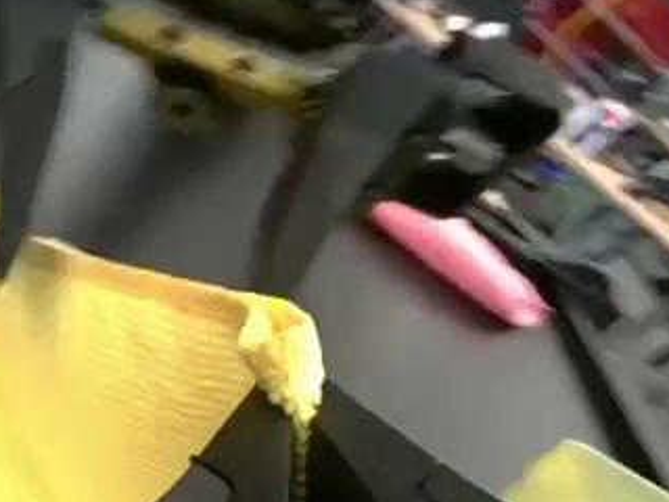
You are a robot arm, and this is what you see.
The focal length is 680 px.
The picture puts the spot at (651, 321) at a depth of 373.4 cm.
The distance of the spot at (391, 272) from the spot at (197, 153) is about 16.4 cm.
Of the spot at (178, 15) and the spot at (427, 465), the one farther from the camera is the spot at (178, 15).
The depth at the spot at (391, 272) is 48.8 cm.
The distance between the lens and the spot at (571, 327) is 66.8 cm.
